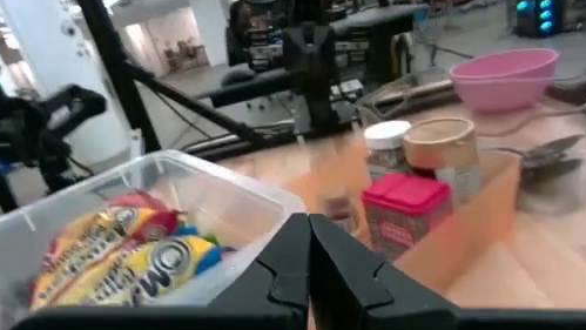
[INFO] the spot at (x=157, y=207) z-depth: 0.290 m
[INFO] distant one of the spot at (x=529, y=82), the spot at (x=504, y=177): the spot at (x=529, y=82)
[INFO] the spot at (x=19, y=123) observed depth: 0.698 m
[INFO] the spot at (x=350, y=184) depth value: 0.489 m
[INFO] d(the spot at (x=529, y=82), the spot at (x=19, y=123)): 0.881 m
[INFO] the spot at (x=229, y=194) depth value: 0.264 m
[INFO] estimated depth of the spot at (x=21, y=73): 4.077 m
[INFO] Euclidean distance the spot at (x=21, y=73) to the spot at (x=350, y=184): 4.858 m
